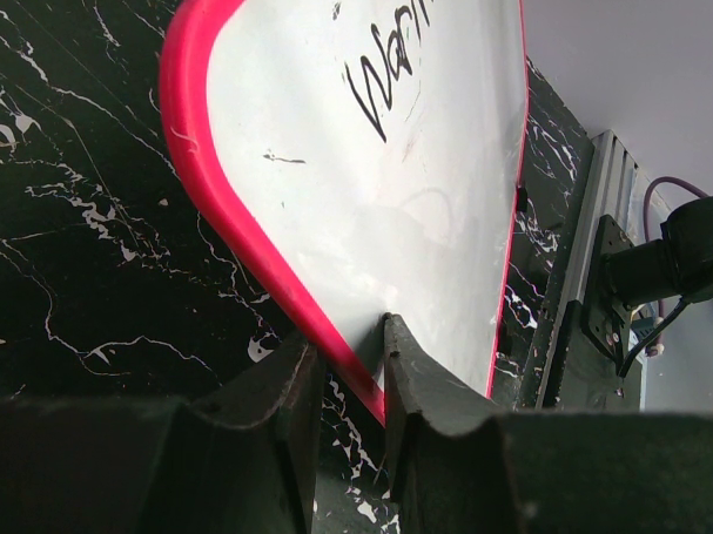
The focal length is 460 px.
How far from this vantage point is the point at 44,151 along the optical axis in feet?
0.733

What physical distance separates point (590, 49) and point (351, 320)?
689 mm

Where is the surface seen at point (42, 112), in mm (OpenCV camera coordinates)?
(-159, -79, 229)

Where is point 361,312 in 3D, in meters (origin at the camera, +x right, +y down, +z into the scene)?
(0.001, 0.013, 0.132)

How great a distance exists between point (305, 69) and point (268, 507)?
0.285ft

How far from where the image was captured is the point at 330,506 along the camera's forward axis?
24.7 cm

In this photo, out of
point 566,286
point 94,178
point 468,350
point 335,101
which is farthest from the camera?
point 566,286

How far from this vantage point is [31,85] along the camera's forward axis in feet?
0.756

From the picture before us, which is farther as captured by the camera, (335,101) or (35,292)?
(35,292)

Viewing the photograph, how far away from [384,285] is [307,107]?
65 mm

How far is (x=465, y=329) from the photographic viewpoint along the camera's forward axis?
0.259m

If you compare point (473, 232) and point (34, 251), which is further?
point (473, 232)

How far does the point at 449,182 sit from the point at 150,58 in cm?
20.0

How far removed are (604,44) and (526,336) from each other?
1.552ft

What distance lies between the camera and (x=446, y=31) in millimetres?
199

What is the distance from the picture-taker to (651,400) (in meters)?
0.492

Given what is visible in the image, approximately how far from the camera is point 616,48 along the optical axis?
0.625m

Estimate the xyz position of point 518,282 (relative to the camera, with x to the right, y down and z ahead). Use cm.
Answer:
(15.1, 1.4, 42.5)

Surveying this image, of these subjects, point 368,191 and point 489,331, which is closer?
point 368,191

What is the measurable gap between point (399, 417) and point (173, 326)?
0.188m

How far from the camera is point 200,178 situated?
74mm

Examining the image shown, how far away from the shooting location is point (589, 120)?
0.700 meters

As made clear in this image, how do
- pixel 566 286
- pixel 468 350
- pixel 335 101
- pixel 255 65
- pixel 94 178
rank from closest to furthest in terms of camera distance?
pixel 255 65 → pixel 335 101 → pixel 94 178 → pixel 468 350 → pixel 566 286
